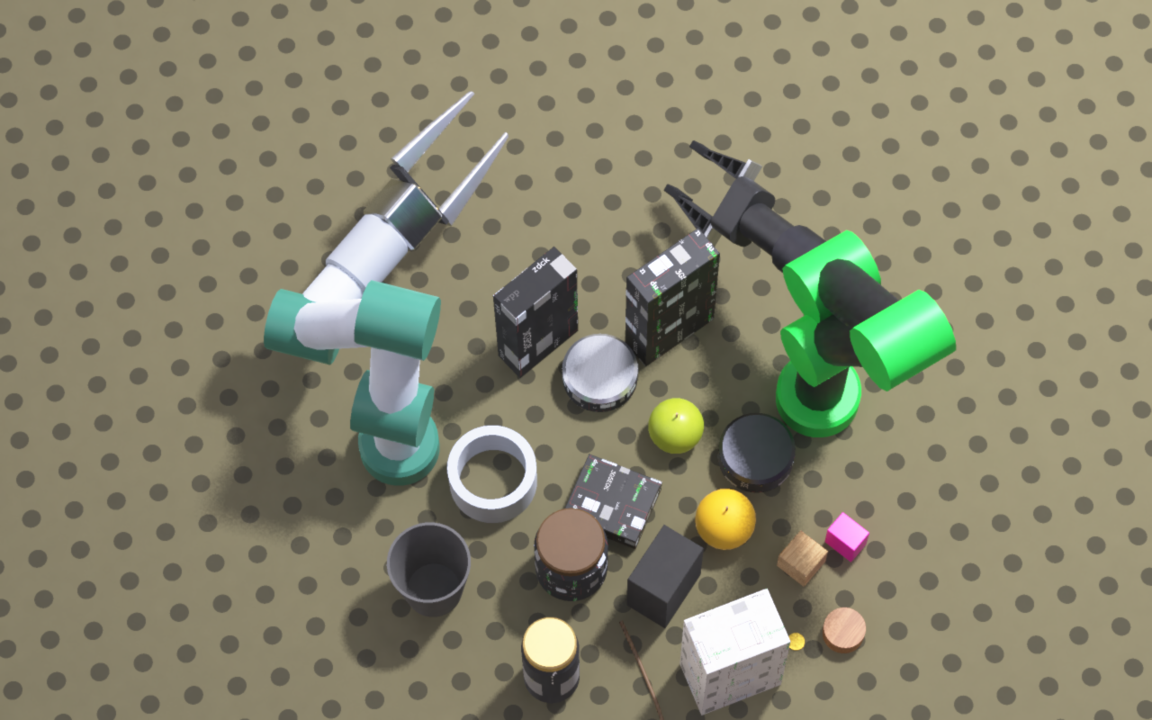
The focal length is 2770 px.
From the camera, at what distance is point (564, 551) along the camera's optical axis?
2.96 m

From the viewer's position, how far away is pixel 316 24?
3.32m

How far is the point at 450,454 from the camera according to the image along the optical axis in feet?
10.03

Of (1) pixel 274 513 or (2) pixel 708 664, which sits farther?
(1) pixel 274 513

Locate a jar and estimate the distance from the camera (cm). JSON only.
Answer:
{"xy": [551, 660], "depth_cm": 287.8}

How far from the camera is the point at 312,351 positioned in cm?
302.6

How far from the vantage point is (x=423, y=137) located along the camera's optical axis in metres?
3.09

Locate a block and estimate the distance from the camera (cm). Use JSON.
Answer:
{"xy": [847, 536], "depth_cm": 302.4}

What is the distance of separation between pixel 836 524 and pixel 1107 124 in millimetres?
613

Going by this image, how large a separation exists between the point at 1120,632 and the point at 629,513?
55.1 centimetres

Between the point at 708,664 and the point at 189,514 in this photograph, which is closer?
the point at 708,664

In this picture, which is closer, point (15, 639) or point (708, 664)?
point (708, 664)

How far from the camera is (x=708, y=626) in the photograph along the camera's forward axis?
2.86m

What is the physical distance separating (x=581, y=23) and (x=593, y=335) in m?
0.42

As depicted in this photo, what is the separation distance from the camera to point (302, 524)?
121.18 inches

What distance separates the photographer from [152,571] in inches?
120.43

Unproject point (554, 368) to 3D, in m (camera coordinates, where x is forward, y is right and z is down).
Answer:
(3.146, -0.024, 0.010)

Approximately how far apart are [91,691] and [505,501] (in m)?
0.49

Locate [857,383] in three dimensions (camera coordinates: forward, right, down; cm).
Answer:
(309.8, 31.4, 2.7)
